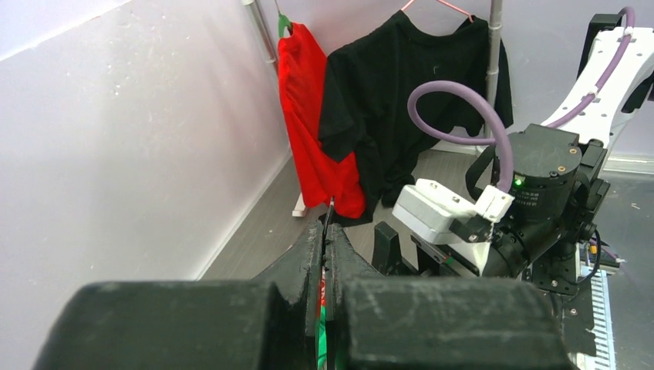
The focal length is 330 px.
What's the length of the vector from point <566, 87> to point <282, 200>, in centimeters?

~76.0 cm

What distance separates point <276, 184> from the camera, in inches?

~41.2 in

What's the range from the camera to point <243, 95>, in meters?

~0.938 m

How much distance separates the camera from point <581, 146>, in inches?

~12.4 in

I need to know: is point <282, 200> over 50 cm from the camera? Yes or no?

Yes

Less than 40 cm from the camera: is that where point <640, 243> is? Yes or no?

No

